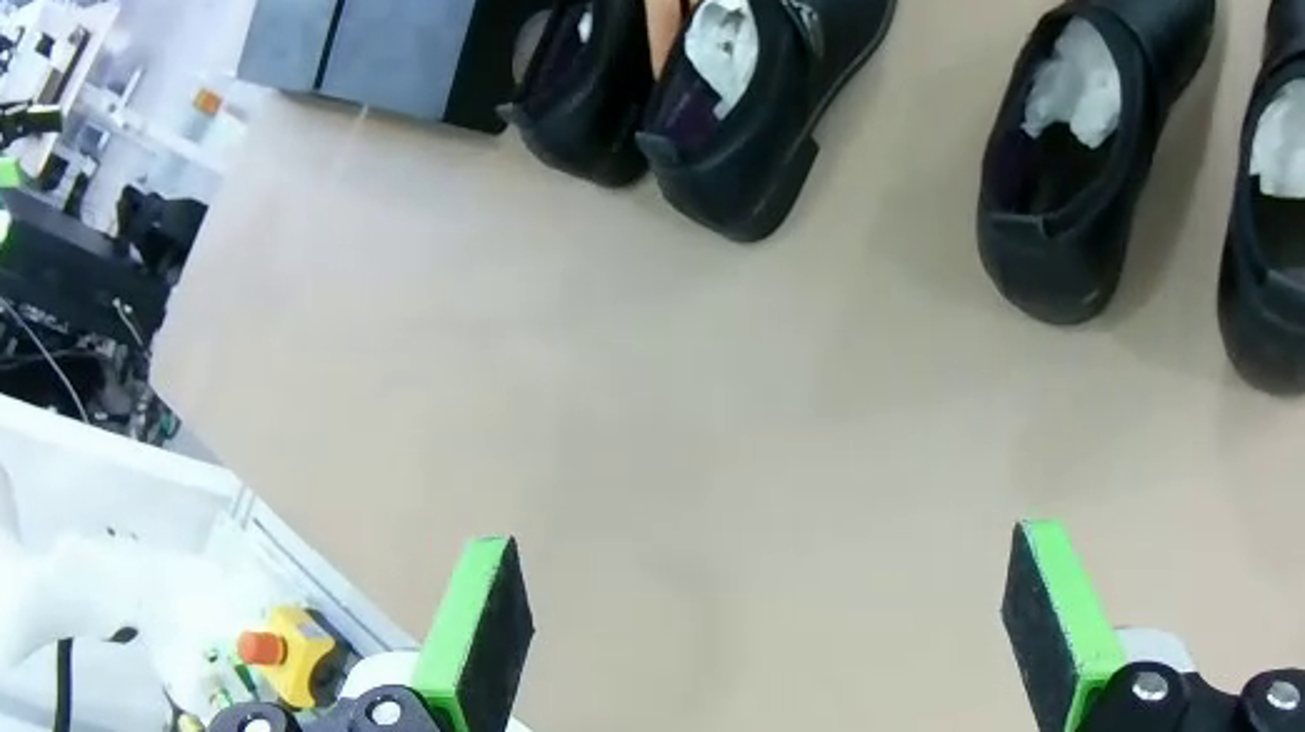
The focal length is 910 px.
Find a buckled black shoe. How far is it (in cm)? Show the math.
Position in the image: (771, 46)
Edges: (696, 9), (842, 87)
Size in the image = sqrt((842 - 696)^2 + (87 - 9)^2) = 166 px
True size: about 9.7 cm
Distance = focal length * true size / size in the image = 910 * 9.7 / 166 = 53.2 cm
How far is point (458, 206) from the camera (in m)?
0.70
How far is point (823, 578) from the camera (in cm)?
45.5
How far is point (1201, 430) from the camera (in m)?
0.39
